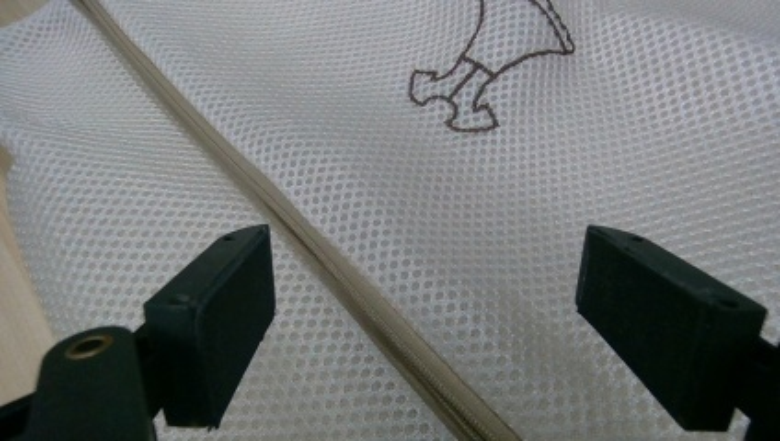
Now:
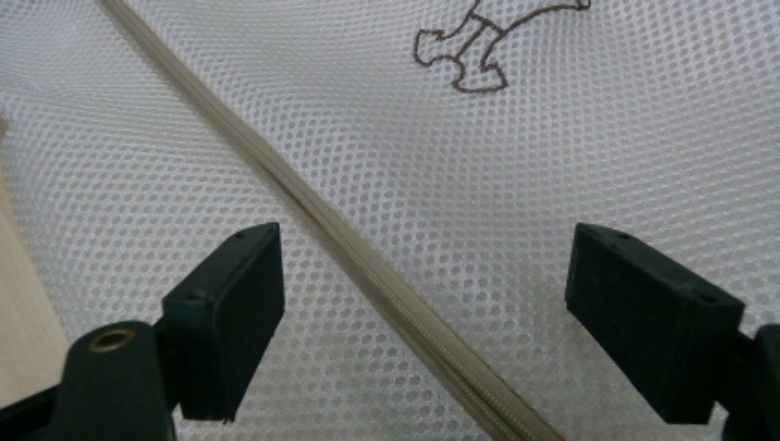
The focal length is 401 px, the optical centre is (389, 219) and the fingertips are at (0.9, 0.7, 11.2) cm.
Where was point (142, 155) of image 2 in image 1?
[147, 191]
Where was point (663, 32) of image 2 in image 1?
[641, 77]
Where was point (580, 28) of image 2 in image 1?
[565, 72]
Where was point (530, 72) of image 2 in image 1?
[519, 113]
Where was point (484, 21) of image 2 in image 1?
[476, 64]
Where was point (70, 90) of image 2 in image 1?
[77, 125]
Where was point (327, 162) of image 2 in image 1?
[327, 200]
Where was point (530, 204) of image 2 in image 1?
[520, 241]
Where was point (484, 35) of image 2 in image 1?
[476, 77]
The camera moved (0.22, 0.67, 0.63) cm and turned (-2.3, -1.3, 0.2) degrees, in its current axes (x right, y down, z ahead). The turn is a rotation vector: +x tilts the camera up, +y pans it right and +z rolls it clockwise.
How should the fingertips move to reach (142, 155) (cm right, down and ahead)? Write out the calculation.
Same point in image 1: (147, 191)
Lens distortion: small
With the camera's turn undone = (147, 191) rotated by (2.3, 1.3, -0.2) degrees = (158, 176)
Parallax in y = 176 - 155 = 21 px
Pixels from centre = 176 - 219 = -43 px
Depth = (focal length * move down - pixels from centre * move ahead) / parallax = (401 * 0.67 - (-43) * 0.63) / 21 = (268.67 - (-27.09)) / 21 = 295.76 / 21 = 14.1 cm
Right of the camera = (x - centre x) * depth / focal length = (142 - 389) * 14.1 / 401 = -8.7 cm
Down from the camera = (y - centre y) * depth / focal length = (155 - 219) * 14.1 / 401 = -2.3 cm
From the fingertips = (right, down, depth) - fingertips = (-8.7, -2.3, 14.1) - (0.9, 0.7, 11.2) = (-9.6, -3.0, 2.9) cm
If I closed now, would that point be between the fingertips? no
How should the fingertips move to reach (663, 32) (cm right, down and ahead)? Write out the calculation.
Same point in image 1: (641, 77)
Lens distortion: small
With the camera's turn undone = (641, 77) rotated by (2.3, 1.3, -0.2) degrees = (657, 55)
Parallax in y = 55 - 32 = 23 px
Pixels from centre = 55 - 219 = -164 px
Depth = (focal length * move down - pixels from centre * move ahead) / parallax = (401 * 0.67 - (-164) * 0.63) / 23 = (268.67 - (-103.32)) / 23 = 371.99 / 23 = 16.2 cm
Right of the camera ≈ 11.2 cm
Down from the camera ≈ -7.7 cm
From the fingertips = (right, down, depth) - fingertips = (11.2, -7.7, 16.2) - (0.9, 0.7, 11.2) = (10.3, -8.4, 5.0) cm
If I closed now, would that point be between the fingertips? no
